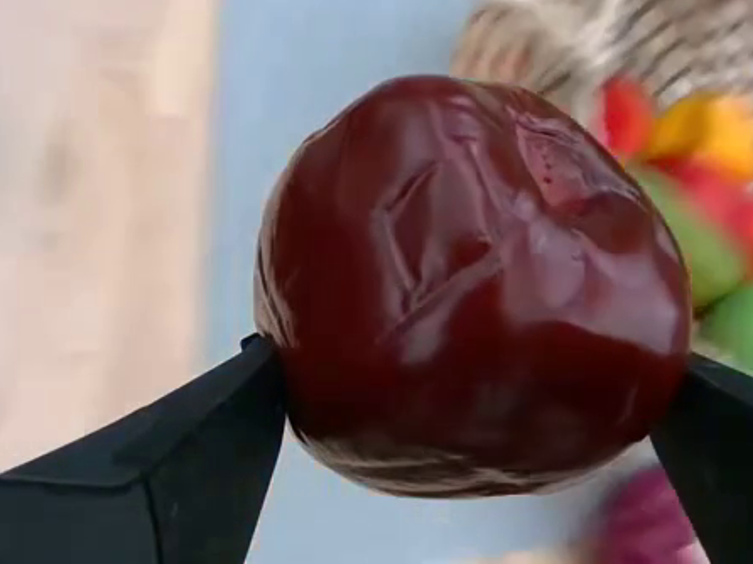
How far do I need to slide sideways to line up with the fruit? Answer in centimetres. left 3.2 centimeters
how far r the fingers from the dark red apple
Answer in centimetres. 3.6 centimeters
